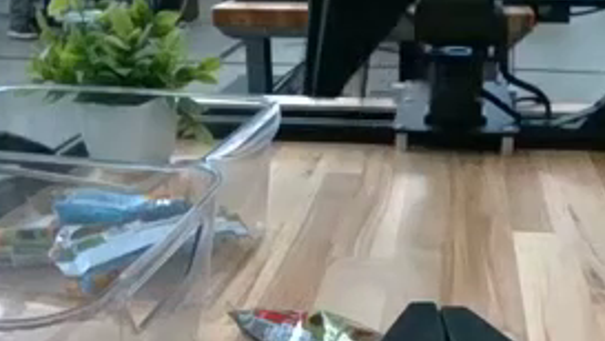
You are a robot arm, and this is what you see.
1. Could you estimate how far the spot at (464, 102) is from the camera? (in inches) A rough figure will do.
Approx. 29 inches
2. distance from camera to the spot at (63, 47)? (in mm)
Approx. 681 millimeters
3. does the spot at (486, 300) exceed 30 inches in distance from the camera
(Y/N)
N
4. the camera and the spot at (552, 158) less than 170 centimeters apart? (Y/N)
Y
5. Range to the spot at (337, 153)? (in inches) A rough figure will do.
Approx. 29 inches
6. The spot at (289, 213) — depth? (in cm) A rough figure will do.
Approx. 60 centimeters
